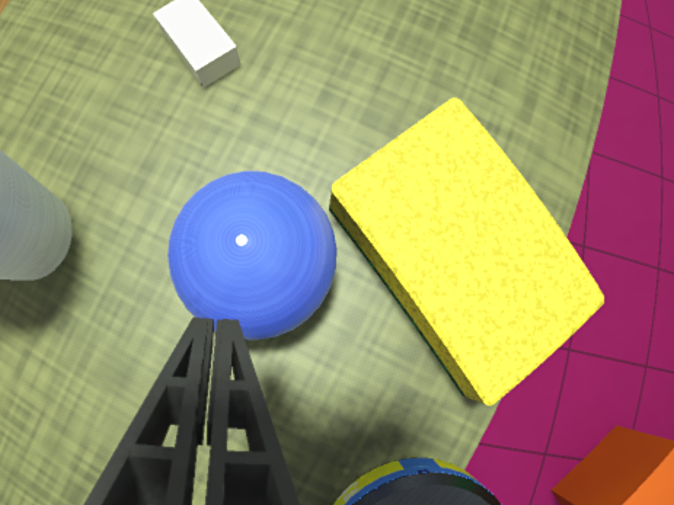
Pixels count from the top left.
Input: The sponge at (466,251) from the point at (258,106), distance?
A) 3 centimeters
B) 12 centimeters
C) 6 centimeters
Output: B)
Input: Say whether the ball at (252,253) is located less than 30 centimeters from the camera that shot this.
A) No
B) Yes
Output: B)
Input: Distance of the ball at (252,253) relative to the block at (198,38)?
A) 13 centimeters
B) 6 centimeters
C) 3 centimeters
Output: A)
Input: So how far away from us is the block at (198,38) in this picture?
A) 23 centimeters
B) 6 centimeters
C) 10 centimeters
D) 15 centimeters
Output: A)
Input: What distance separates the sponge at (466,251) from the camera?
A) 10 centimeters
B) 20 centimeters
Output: B)
